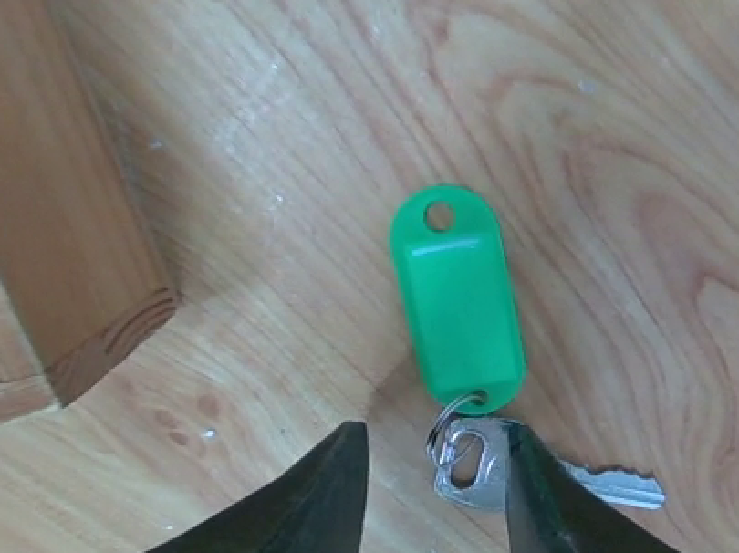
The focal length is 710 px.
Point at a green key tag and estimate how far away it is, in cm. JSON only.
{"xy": [444, 234], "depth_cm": 14.0}
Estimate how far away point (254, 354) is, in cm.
15.2
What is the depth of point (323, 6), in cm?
12.7
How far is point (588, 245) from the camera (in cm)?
14.3
